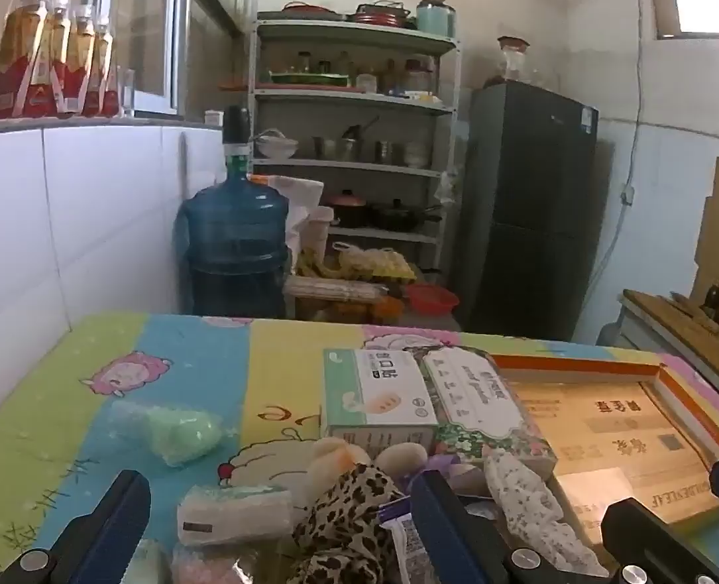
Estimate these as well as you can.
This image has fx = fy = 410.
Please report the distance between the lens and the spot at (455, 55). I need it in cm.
about 178.0 cm

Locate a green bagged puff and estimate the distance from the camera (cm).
(185, 435), 24.0 cm

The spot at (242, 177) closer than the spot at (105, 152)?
no

